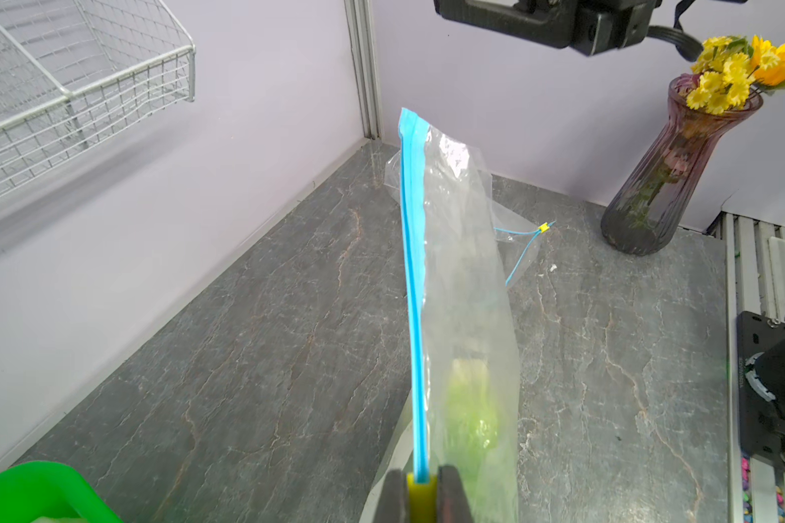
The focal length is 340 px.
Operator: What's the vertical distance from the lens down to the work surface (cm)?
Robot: 40.0 centimeters
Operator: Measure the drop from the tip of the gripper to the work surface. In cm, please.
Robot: 29.4 centimeters
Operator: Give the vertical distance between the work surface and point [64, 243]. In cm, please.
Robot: 13.3 centimeters
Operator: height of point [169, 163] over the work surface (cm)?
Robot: 14.5 centimeters
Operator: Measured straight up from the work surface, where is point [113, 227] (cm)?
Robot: 11.7 centimeters
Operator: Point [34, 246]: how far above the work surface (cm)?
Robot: 14.5 centimeters
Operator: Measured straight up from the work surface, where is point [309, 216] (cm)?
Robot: 0.0 centimeters
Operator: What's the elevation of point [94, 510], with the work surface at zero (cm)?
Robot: 9.9 centimeters
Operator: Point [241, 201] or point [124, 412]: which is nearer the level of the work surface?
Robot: Point [124, 412]
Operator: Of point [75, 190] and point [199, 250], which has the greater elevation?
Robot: Point [75, 190]
